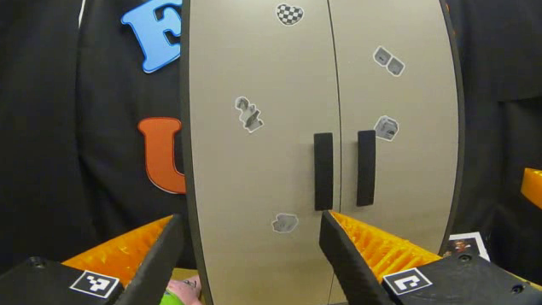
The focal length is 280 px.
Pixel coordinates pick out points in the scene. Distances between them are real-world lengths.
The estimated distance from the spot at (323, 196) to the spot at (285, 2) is 0.397 m.
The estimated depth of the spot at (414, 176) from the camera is 0.498 m.
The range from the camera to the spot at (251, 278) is 0.521 m.
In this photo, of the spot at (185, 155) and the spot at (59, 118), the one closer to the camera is the spot at (185, 155).
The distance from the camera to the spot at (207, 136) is 0.452 m.
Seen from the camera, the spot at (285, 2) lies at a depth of 0.414 m.
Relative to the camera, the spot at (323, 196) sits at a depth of 0.470 m.
